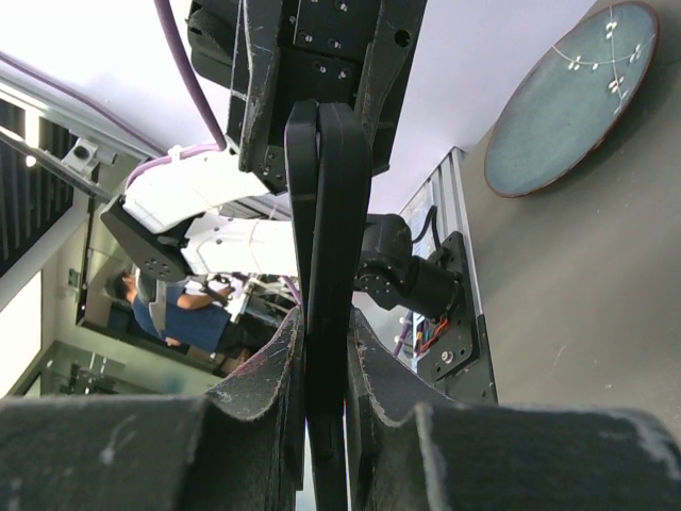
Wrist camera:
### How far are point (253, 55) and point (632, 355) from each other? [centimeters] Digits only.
29.3

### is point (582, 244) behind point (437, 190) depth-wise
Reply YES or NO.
NO.

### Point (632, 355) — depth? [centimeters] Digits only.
27.5

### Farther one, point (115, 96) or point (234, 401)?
point (115, 96)

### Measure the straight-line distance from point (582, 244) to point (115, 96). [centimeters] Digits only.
75.3

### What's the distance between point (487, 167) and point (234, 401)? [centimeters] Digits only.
49.8

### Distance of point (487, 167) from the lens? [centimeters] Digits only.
50.8

